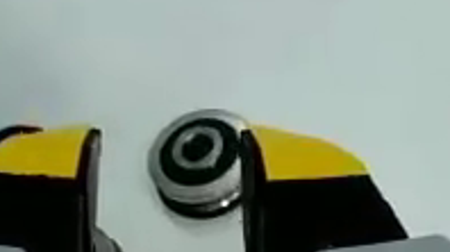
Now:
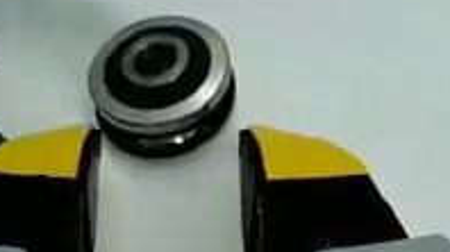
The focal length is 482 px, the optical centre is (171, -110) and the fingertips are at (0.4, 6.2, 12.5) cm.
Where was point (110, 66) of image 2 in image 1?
[163, 154]
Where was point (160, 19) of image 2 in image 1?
[200, 112]
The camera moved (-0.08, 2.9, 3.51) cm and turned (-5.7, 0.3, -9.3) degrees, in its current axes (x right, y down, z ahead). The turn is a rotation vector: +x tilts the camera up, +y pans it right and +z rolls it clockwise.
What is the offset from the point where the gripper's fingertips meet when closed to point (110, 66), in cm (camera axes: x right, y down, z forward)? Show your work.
In image 1: (163, 154)
Lens distortion: too large to triangulate
Estimated depth ≈ 13.4 cm
Right of the camera ≈ -1.8 cm
Down from the camera ≈ 5.2 cm
Offset = (right, down, depth) - fingertips = (-1.8, 5.2, 13.4) - (0.4, 6.2, 12.5) = (-2.2, -1.0, 0.9) cm
Between the fingers? maybe
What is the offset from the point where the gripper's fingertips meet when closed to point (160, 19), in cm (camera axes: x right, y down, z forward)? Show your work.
In image 1: (200, 112)
Lens distortion: too large to triangulate
Estimated depth ≈ 14.7 cm
Right of the camera = (x - centre x) · depth / focal length = (160 - 171) · 14.7 / 482 = -0.3 cm
Down from the camera = (y - centre y) · depth / focal length = (19 - (-110)) · 14.7 / 482 = 3.9 cm
Offset = (right, down, depth) - fingertips = (-0.3, 3.9, 14.7) - (0.4, 6.2, 12.5) = (-0.7, -2.3, 2.2) cm
Between the fingers? no
